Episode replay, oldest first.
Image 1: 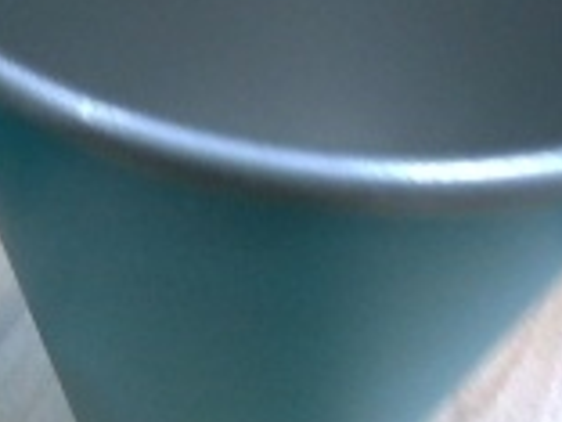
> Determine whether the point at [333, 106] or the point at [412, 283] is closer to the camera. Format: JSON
{"result": "point at [412, 283]"}
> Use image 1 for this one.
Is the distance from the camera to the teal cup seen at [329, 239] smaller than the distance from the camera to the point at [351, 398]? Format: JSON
{"result": true}
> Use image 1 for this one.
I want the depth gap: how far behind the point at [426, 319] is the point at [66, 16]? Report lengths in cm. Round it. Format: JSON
{"result_cm": 4}
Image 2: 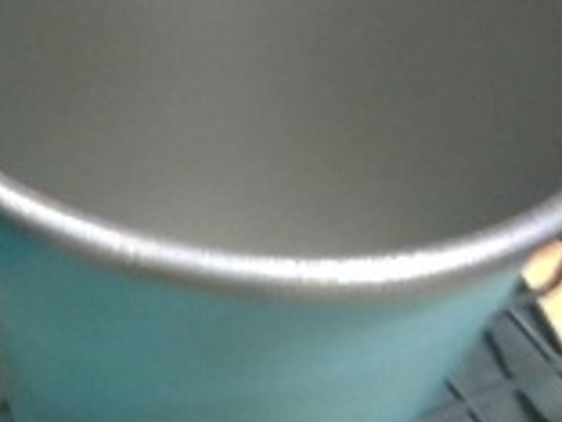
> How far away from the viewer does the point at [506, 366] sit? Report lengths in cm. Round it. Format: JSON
{"result_cm": 22}
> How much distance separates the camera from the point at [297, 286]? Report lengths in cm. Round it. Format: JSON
{"result_cm": 5}
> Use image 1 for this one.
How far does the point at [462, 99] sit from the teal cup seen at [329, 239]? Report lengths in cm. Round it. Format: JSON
{"result_cm": 7}
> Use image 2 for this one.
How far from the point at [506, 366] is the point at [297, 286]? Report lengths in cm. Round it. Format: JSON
{"result_cm": 18}
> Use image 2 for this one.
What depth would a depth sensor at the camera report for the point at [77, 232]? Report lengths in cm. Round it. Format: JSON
{"result_cm": 5}
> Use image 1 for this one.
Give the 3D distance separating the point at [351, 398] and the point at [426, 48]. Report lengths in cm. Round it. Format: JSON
{"result_cm": 6}
